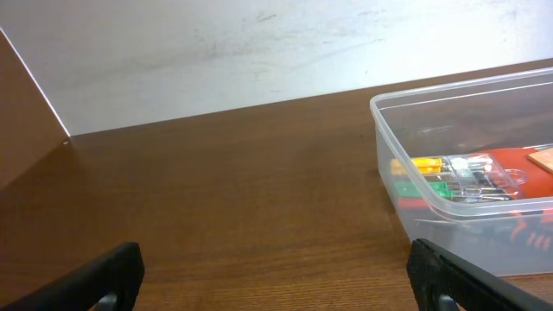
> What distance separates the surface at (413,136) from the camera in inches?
I'd say 13.7 inches.
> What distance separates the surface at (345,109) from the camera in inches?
I'd say 20.9 inches.
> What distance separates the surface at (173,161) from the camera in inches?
I'd say 19.0 inches.
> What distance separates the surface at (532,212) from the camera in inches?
I'd say 7.1 inches.
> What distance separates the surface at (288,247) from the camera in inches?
I'd say 11.5 inches.
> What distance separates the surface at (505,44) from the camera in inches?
I'd say 21.5 inches.
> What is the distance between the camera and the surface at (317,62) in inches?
The surface at (317,62) sits about 22.5 inches away.
